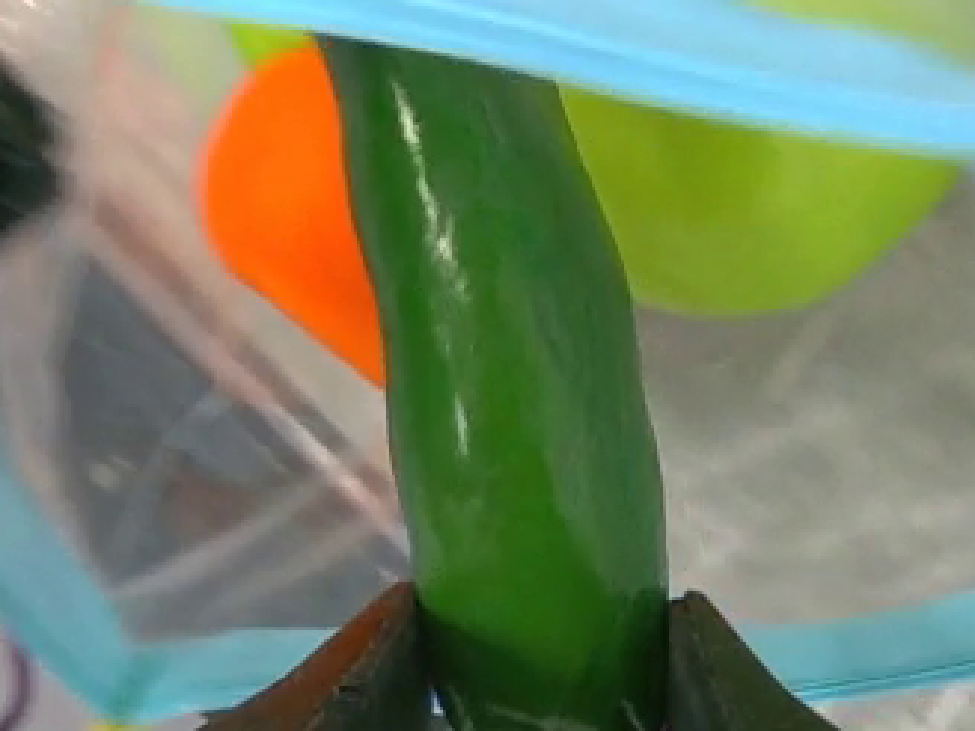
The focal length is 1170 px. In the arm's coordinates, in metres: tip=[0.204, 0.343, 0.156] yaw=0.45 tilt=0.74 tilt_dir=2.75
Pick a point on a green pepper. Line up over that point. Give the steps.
Green pepper: pixel (527, 476)
Spot straight below the gripper: (546, 614)
Error right in the image: about 0.008 m
Error up in the image: about 0.025 m
Image right, in the arm's axes = (cos(yaw), sin(yaw)) = (cos(0.45), sin(0.45)) = (0.900, 0.435)
Image up, in the arm's axes = (-sin(yaw), cos(yaw)) = (-0.435, 0.900)
Move = error right * image right + error up * image up = 0.008 * (0.900, 0.435) + 0.025 * (-0.435, 0.900) = (-0.004, 0.026) m
Target = tip + move = (0.204, 0.343) + (-0.004, 0.026) = (0.200, 0.369) m
Distance to move = sqrt((-0.004)^2 + 0.026^2) = 0.026 m
Lined up before moving (within 0.02 m)? 0.026 >= 0.02, so no
